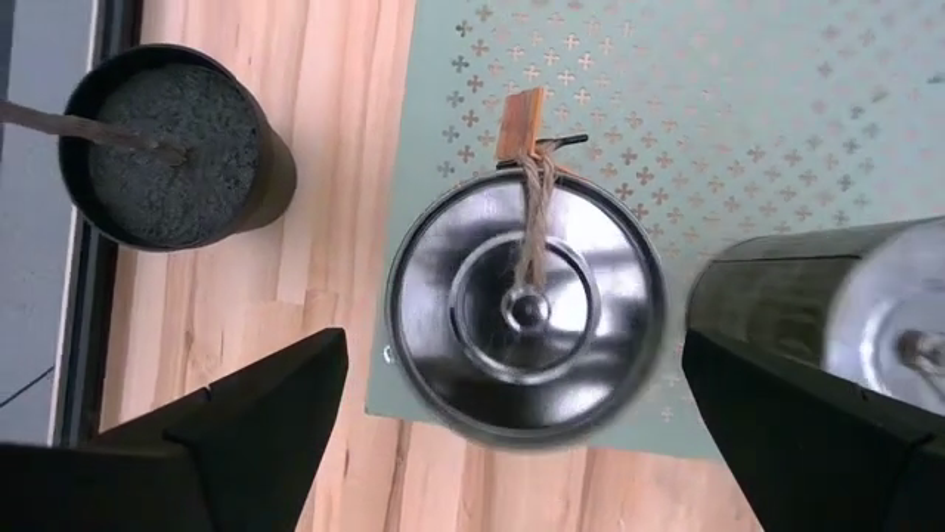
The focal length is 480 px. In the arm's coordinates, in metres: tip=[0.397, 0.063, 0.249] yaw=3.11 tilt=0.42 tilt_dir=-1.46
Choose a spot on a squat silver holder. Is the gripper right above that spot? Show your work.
Squat silver holder: pixel (523, 305)
Going straight down, the gripper lands at: (518, 346)
Offset right in the image ≈ 0.002 m
Offset up in the image ≈ 0.011 m
Image right, in the arm's axes = (cos(yaw), sin(yaw)) = (cos(3.11), sin(3.11)) = (-1.000, 0.032)
Image up, in the arm's axes = (-sin(yaw), cos(yaw)) = (-0.032, -1.000)
Move = offset right × image right + offset up × image up = 0.002 × (-1.000, 0.032) + 0.011 × (-0.032, -1.000) = (-0.002, -0.011) m
Target = tip + move = (0.397, 0.063) + (-0.002, -0.011) = (0.395, 0.052) m
Length of the move = √((-0.002)² + (-0.011)²) = 0.011 m
Lined up (within 0.02 m)? 0.011 < 0.02, so yes
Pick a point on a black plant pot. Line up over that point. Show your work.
Black plant pot: pixel (174, 144)
Going straight down, the gripper lands at: (518, 346)
Offset right in the image ≈ -0.198 m
Offset up in the image ≈ 0.105 m
Image right, in the arm's axes = (cos(yaw), sin(yaw)) = (cos(3.11), sin(3.11)) = (-1.000, 0.032)
Image up, in the arm's axes = (-sin(yaw), cos(yaw)) = (-0.032, -1.000)
Move = offset right × image right + offset up × image up = -0.198 × (-1.000, 0.032) + 0.105 × (-0.032, -1.000) = (0.195, -0.111) m
Target = tip + move = (0.397, 0.063) + (0.195, -0.111) = (0.592, -0.048) m
Length of the move = √(0.195² + (-0.111)²) = 0.224 m
Lined up before the move (within 0.02 m)? 0.224 ≥ 0.02, so no
